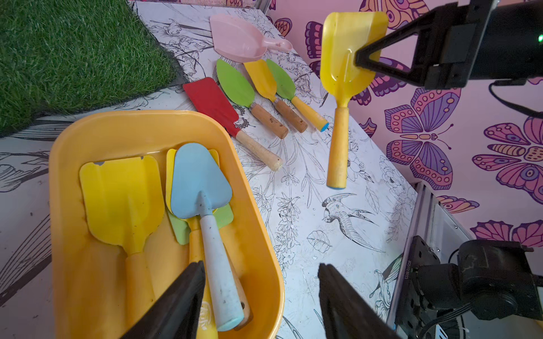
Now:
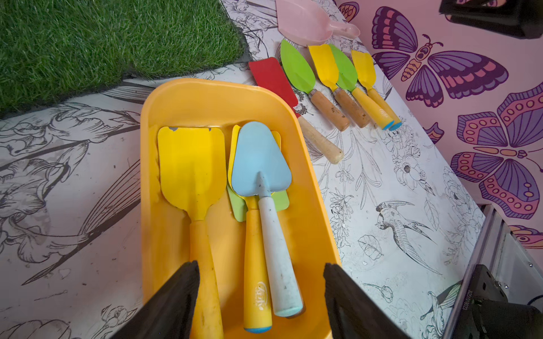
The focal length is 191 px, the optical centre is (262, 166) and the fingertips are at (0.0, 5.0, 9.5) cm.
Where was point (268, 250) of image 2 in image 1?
[209, 268]
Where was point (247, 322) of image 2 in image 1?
out of view
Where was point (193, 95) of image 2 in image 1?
[116, 127]
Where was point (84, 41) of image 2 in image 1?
out of view
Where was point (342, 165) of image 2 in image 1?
[287, 169]
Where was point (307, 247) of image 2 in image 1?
[252, 256]
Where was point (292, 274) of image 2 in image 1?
[232, 287]
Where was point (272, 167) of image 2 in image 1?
[212, 185]
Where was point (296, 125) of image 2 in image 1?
[229, 142]
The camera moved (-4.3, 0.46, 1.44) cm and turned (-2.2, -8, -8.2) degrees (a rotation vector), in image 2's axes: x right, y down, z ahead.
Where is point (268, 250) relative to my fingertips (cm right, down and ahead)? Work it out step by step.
In image 1: (209, 268)
Lens distortion: small
Without the rotation = (209, 268) rotated by (2.2, 8, 8.2) degrees = (225, 249)
Shift in x = 225 − 268 = -43 px
Pixels from centre = 225 − 262 = -37 px
Depth = (focal length × move right − pixels from centre × move ahead) ÷ shift = (191 × (-4.3) − (-37) × 1.44) ÷ (-43) = (-821.3 − (-53.28)) ÷ (-43) = -768.02 ÷ (-43) = 17.9 cm
Right of the camera ≈ 0.5 cm
Down from the camera ≈ 7.4 cm
From the fingertips = (right, down, depth) − fingertips = (0.5, 7.4, 17.9) − (0.0, 5.0, 9.5) = (0.5, 2.4, 8.4) cm
If I closed now, would that point be between the fingertips? no
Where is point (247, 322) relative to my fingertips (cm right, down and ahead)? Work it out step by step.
In image 1: out of view, so can't triangulate
Estimated depth ≈ 16.1 cm
Right of the camera ≈ -1.3 cm
Down from the camera ≈ 12.4 cm
From the fingertips = (right, down, depth) − fingertips = (-1.3, 12.4, 16.1) − (0.0, 5.0, 9.5) = (-1.3, 7.4, 6.6) cm
If I closed now, would that point be between the fingertips? no
